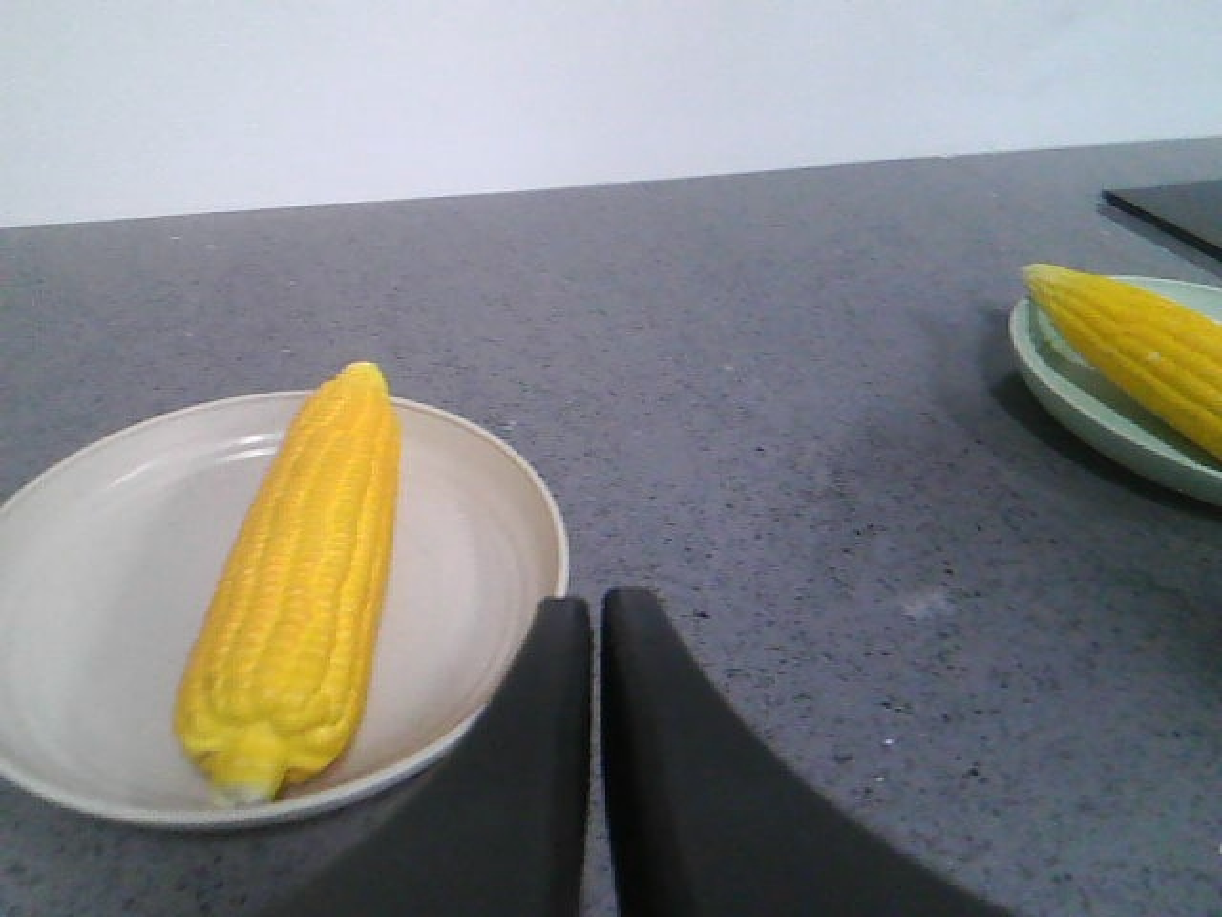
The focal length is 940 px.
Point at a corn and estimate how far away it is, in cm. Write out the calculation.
Location: (306, 564)
Endpoints: (230, 554), (380, 612)
Span in the image = √((380 - 230)² + (612 - 554)²) = 161 px
True span ≈ 4.9 cm
Distance = focal length × true span / span in the image = 940 × 4.9 / 161 = 28.6 cm
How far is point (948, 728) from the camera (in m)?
0.295
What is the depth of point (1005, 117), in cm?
76.3
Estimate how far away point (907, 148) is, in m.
0.743
